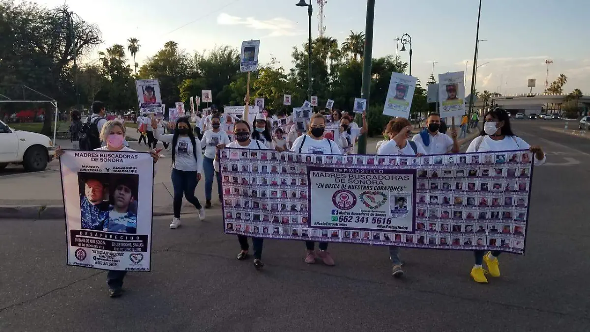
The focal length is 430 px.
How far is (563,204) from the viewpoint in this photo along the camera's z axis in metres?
8.46

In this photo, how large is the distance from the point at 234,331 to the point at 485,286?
2.71 metres

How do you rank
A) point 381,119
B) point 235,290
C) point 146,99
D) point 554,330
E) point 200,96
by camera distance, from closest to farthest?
point 554,330, point 235,290, point 146,99, point 381,119, point 200,96

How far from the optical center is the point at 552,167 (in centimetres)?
1384

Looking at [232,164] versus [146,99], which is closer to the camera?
[232,164]

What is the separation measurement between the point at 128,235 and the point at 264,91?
2922cm

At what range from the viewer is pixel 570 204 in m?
8.46

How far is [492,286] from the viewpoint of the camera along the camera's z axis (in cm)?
454

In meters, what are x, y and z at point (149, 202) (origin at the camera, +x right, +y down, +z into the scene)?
(-1.47, 0.37, 4.32)

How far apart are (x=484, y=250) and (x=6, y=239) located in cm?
642

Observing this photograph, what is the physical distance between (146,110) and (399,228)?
5469mm

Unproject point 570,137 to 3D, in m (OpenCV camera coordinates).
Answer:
(19.67, -2.00, 30.56)

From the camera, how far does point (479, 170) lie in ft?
14.9

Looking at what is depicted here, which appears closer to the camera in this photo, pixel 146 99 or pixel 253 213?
pixel 253 213

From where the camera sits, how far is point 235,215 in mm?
5156

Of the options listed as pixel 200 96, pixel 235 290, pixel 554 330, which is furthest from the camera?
pixel 200 96

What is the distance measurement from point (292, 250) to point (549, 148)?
20.5m

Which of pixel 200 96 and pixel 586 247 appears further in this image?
pixel 200 96

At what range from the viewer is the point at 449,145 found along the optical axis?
6.13m

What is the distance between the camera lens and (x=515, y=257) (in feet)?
17.8

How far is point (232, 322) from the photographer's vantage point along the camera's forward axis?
12.3ft

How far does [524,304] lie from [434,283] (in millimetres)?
868

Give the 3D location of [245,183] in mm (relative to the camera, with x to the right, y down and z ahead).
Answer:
(-596, 211, 5102)
